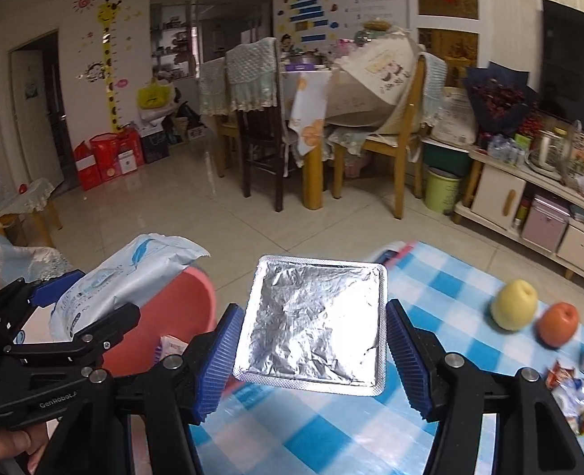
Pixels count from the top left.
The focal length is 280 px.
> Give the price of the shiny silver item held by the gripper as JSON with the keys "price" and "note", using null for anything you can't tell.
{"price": null, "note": "The price can't be told from the photo."}
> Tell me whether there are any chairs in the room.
Yes, there are chairs in the room.
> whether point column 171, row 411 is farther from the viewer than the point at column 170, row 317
No.
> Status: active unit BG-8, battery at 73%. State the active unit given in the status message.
The active unit is BG-8.
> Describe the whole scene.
A gripper with dark fingers holds a shiny, silver, square item above a table with a blue and white checked cover. Round fruit-like objects sit at the right of the table. Behind it is a tiled room with wooden chairs, a cluttered table, shelves and some red boxes on the floor.
